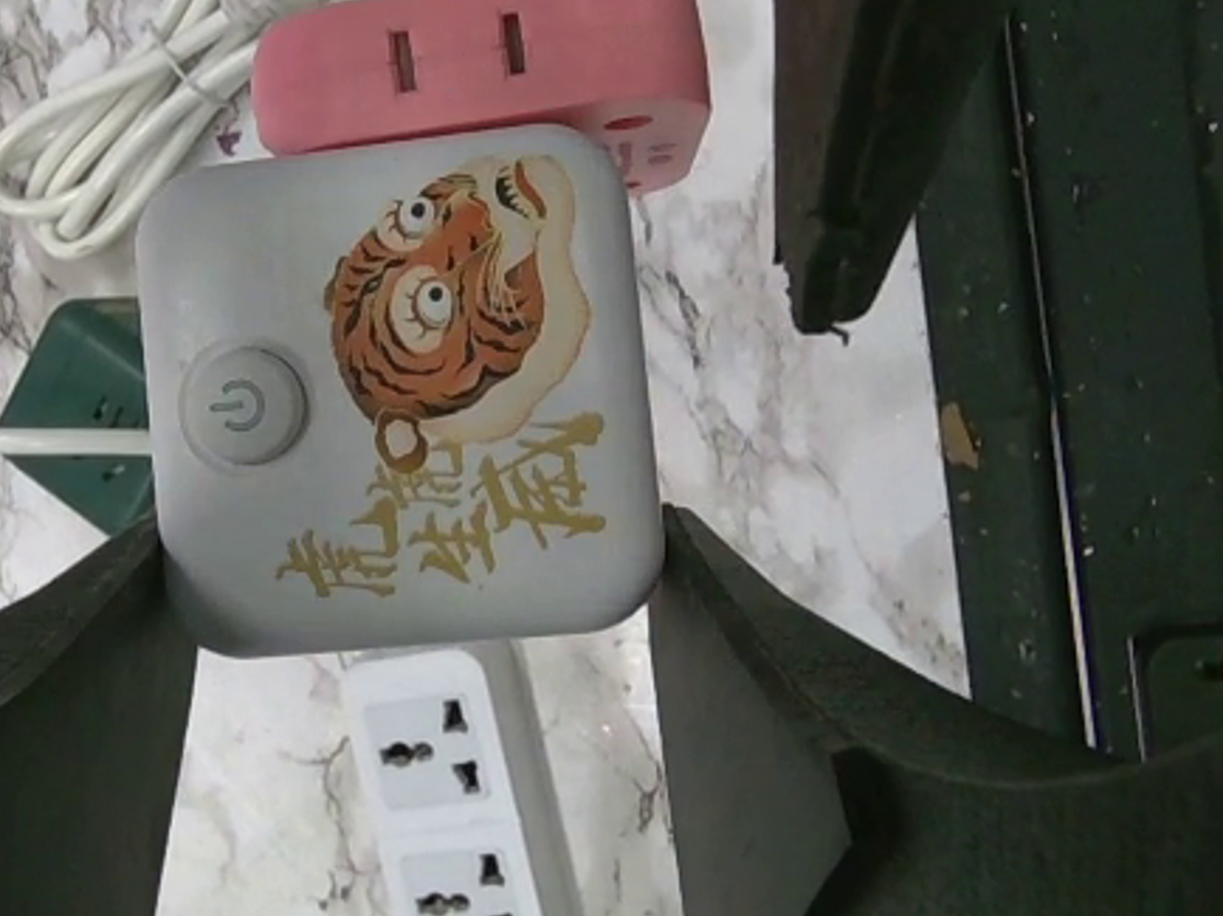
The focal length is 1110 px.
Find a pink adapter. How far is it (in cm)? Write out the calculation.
Location: (587, 49)
Opposite edges: (255, 77), (705, 77)
Span in pixels = 705 - 255 = 450 px
Physical span ≈ 5.3 cm
Distance = focal length × physical span / span in pixels = 1110 × 5.3 / 450 = 13.1 cm
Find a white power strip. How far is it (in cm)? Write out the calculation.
Location: (449, 748)
Opposite edges: (387, 878), (563, 837)
Span in pixels = √((563 - 387)² + (878 - 837)²) = 181 px
Physical span ≈ 5.7 cm
Distance = focal length × physical span / span in pixels = 1110 × 5.7 / 181 = 35.0 cm
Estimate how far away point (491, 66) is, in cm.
12.4
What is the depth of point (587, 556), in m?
0.119
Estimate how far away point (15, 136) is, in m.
0.359
